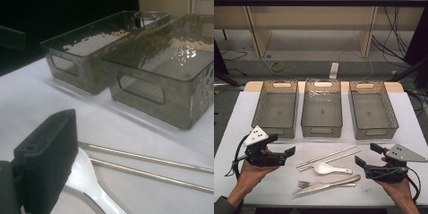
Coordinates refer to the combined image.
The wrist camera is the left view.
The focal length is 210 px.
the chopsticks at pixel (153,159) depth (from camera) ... 24 cm
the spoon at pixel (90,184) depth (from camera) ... 22 cm
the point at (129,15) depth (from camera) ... 57 cm
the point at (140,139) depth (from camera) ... 27 cm
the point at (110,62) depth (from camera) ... 31 cm
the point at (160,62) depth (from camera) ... 43 cm
